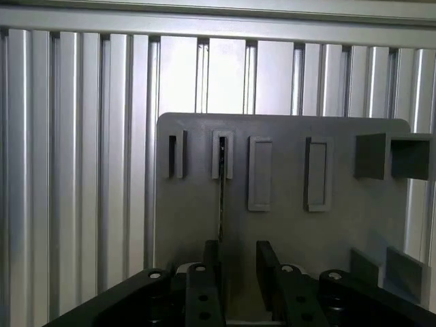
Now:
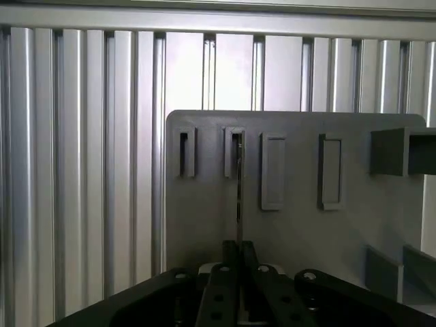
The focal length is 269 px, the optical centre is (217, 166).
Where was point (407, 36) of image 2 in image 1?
[396, 43]
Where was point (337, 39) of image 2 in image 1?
[328, 45]
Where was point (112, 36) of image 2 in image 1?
[108, 39]
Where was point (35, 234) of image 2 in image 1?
[32, 230]
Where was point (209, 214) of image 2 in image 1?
[199, 214]
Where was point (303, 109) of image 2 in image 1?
[294, 112]
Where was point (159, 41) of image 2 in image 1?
[154, 44]
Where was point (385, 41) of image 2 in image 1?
[375, 48]
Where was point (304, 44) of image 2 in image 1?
[295, 50]
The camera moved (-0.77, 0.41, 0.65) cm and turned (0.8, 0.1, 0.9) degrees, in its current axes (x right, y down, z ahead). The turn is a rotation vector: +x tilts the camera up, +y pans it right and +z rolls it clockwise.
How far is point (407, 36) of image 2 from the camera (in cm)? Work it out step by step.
Match in image 1: (396, 43)
Lens distortion: small
Corrected for the turn = (396, 43) rotated by (-0.8, -0.1, -0.9) degrees = (392, 45)
Parallax in x = 392 - 407 = -15 px
Pixels from centre = 392 - 217 = 175 px
Depth = (focal length · move right - pixels from centre · move ahead) / parallax = (269 · (-0.77) - 175 · 0.65) / (-15) = (-207.13 - 113.75) / (-15) = -320.88 / (-15) = 21.4 cm
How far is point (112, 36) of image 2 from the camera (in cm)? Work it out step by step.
Match in image 1: (108, 39)
Lens distortion: small
Corrected for the turn = (108, 39) rotated by (-0.8, -0.1, -0.9) degrees = (106, 45)
Parallax in y = 45 - 36 = 9 px, too small to triangulate
Depth by eye ≈ 21.4 cm
